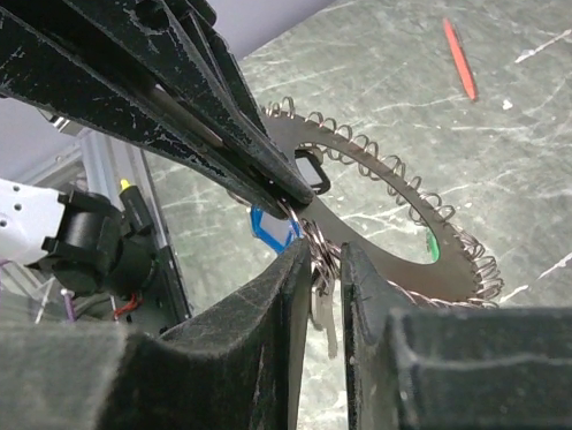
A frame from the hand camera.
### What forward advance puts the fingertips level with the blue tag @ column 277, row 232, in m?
About 0.035 m along the axis.

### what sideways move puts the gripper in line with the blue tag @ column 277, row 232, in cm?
Best guess: 2.7 cm left.

